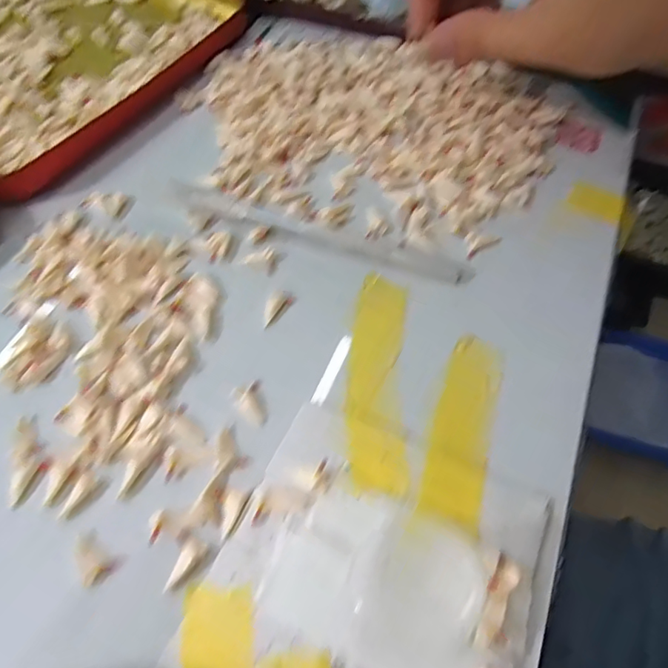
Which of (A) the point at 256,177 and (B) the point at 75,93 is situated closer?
(A) the point at 256,177

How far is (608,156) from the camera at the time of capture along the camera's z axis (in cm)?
27.0

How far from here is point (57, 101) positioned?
28.7cm

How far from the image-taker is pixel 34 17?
1.098 ft

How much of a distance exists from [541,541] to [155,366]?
0.482 ft

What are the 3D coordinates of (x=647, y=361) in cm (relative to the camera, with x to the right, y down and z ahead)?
(59.9, 5.3, 102.7)

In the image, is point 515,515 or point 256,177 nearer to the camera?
point 515,515

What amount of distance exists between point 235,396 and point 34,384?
0.248 feet

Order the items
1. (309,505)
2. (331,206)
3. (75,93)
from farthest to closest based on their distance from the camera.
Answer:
(75,93), (331,206), (309,505)

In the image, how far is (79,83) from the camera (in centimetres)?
29.4

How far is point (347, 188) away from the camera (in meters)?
0.26

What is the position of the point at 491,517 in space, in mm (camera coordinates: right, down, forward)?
(50, 59, 172)

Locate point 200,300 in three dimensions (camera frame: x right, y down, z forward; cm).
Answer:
(-5.5, -1.4, 22.0)

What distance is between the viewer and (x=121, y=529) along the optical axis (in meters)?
0.17

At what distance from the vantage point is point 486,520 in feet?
0.56

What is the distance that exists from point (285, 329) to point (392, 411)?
5.5 cm

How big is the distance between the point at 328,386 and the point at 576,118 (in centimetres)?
20.4

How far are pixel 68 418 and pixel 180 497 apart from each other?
51 mm

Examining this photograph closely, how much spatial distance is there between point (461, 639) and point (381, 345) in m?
0.10

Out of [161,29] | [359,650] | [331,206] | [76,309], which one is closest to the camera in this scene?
[359,650]

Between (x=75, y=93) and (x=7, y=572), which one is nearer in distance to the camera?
(x=7, y=572)

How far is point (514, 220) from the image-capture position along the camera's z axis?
24.7 centimetres

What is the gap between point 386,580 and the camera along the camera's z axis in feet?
0.52
